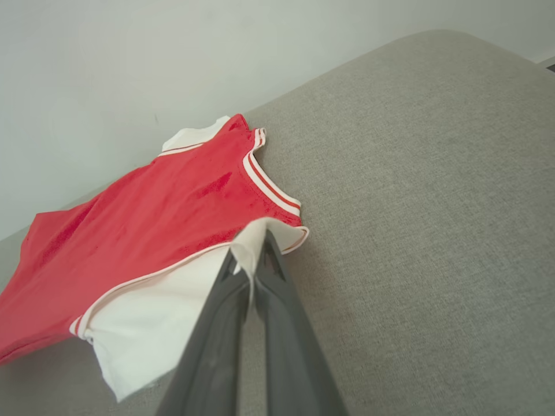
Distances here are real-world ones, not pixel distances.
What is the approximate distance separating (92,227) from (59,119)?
342 millimetres

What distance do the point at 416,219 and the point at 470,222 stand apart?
0.118 feet

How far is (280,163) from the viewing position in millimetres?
328

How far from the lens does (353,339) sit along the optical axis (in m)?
0.191

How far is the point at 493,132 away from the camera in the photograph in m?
0.260

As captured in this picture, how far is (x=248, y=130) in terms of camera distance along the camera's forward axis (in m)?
0.397

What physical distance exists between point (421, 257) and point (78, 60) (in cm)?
63.4

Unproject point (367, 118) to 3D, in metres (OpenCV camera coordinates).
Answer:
(0.098, -0.098, 0.325)

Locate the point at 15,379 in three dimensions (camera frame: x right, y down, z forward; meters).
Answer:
(-0.288, 0.187, 0.272)

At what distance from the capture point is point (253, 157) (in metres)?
0.332

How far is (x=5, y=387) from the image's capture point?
270mm

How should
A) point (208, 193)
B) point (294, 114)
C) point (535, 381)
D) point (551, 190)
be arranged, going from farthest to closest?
point (294, 114) > point (208, 193) > point (551, 190) > point (535, 381)

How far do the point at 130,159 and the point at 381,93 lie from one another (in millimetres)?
557

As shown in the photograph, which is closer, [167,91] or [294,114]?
[294,114]

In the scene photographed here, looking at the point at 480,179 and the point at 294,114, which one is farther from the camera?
the point at 294,114

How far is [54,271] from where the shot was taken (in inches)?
13.39

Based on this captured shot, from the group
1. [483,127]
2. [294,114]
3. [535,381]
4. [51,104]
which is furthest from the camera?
[51,104]

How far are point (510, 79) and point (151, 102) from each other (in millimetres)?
575

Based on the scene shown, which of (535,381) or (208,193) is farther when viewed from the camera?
(208,193)

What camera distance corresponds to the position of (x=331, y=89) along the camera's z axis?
15.71 inches

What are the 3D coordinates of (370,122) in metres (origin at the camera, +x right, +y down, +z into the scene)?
(0.100, -0.092, 0.320)

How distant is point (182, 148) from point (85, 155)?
36.0cm

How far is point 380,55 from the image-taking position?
424 millimetres
